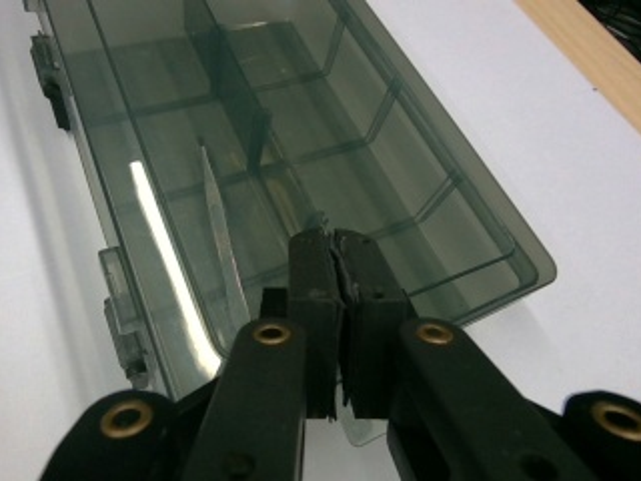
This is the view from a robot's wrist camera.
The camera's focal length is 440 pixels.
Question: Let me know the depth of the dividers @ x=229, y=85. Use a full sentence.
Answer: The dividers @ x=229, y=85 lies at roughly 19.2 centimetres from the camera.

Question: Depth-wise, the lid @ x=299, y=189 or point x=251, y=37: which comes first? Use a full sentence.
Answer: Looking at the lid @ x=299, y=189 and point x=251, y=37, what sits nearer the lens is the lid @ x=299, y=189.

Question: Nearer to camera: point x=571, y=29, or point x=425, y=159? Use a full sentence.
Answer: In the depth comparison of point x=571, y=29 and point x=425, y=159, the closer one is point x=425, y=159.

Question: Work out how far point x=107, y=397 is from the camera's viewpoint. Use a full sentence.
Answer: Point x=107, y=397 is at a depth of 5.9 centimetres.

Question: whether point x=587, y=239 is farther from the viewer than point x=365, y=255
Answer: yes

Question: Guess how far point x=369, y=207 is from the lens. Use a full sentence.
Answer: Point x=369, y=207 appears at a camera distance of 20.4 centimetres.

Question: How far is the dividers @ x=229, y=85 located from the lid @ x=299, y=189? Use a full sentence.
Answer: The 3D distance between the dividers @ x=229, y=85 and the lid @ x=299, y=189 comes to 5.6 centimetres.

